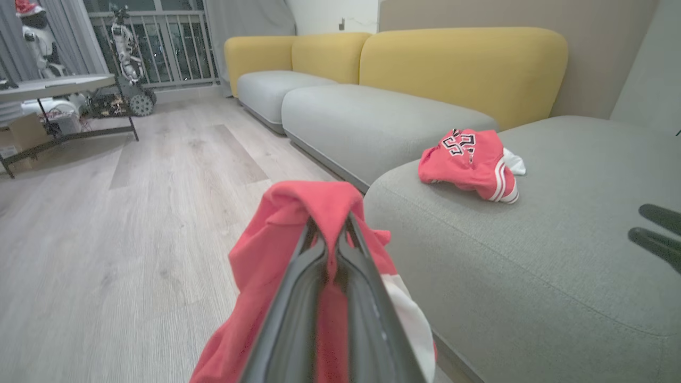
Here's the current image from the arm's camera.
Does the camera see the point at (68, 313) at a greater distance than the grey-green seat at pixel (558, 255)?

yes

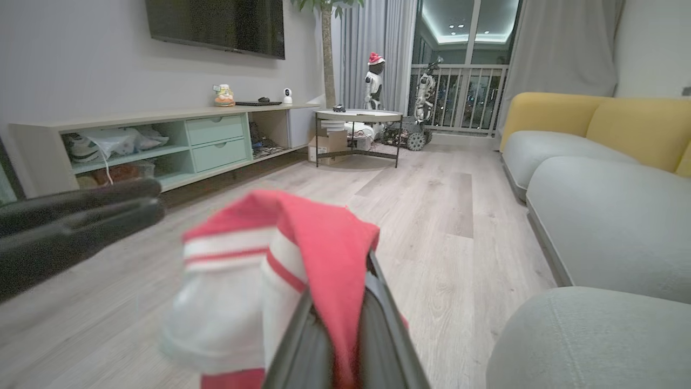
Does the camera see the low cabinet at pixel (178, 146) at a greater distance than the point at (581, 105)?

no

